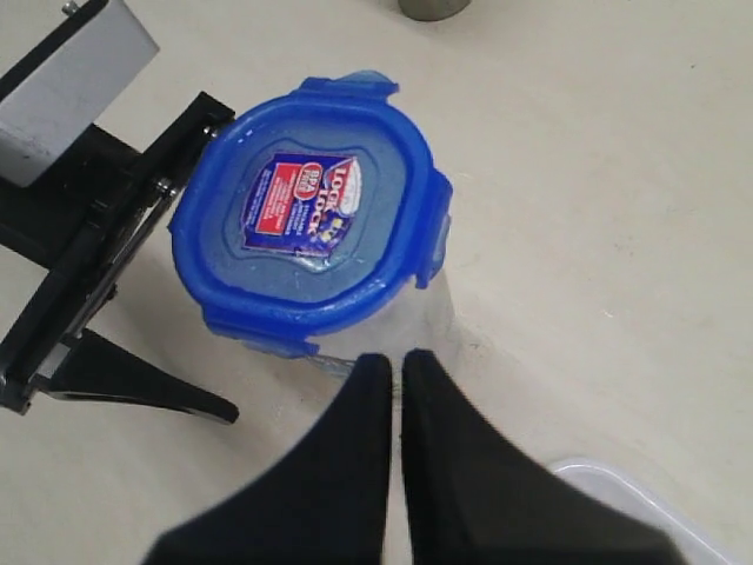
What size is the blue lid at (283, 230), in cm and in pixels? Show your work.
True size ~ 7.6 cm
Edge pixels: (186, 286), (428, 148)
Apparent size = sqrt((428 - 186)**2 + (286 - 148)**2) = 279 px
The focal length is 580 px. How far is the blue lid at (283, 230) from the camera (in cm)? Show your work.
Distance from the camera = focal length * true size / apparent size = 580 * 7.6 / 279 = 15.8 cm
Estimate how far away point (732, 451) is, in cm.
27.0
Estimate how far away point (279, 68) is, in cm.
42.9
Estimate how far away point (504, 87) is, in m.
0.380
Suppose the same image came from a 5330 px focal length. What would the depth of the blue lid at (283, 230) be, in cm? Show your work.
Distance from the camera = focal length * true size / apparent size = 5330 * 7.6 / 279 = 145.2 cm
